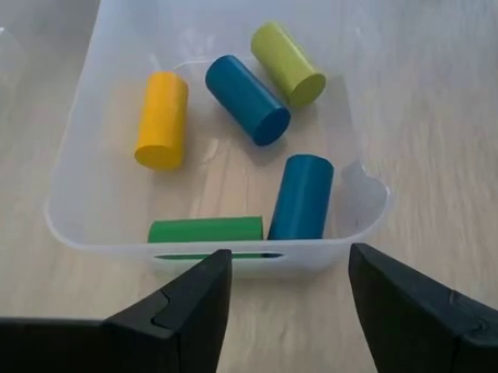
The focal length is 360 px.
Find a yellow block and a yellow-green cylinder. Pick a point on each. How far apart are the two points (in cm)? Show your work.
Yellow block: at (162, 119), depth: about 22.1 cm
Yellow-green cylinder: at (297, 77), depth: about 22.6 cm
Offset across the image: about 8.9 cm
Depth offset = 22.6 - 22.1 = 0.5 cm
Total distance = sqrt(offset across the image^2 + depth offset^2) = sqrt(8.9^2 + 0.5^2) = 8.9 cm
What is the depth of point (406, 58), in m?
0.269
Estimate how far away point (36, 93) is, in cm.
28.4
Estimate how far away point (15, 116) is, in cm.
27.5
